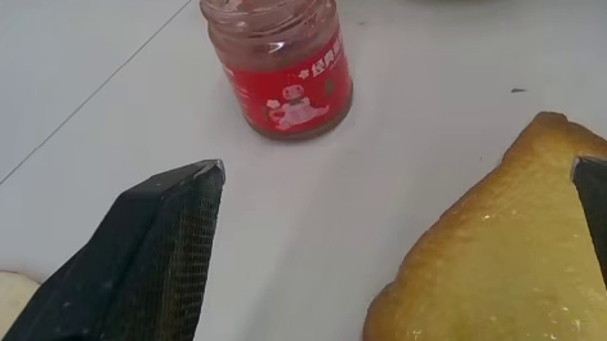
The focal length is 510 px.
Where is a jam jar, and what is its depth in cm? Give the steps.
Position in the image: (286, 31)
Opposite edges: (223, 65), (338, 20)
Apparent size = √((338 − 223)² + (65 − 20)²) = 123 px
True size ≈ 5.3 cm
Distance from the camera = focal length × true size / apparent size = 510 × 5.3 / 123 = 22.0 cm
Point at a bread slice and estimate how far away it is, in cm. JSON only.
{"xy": [492, 339], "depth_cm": 16.0}
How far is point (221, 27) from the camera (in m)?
0.204
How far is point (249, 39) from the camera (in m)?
0.202
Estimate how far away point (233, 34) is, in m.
0.203
